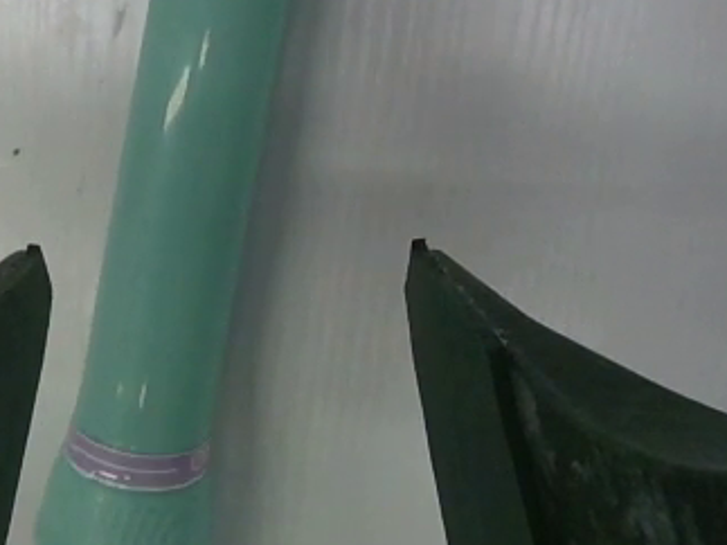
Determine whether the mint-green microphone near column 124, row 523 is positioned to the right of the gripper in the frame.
No.
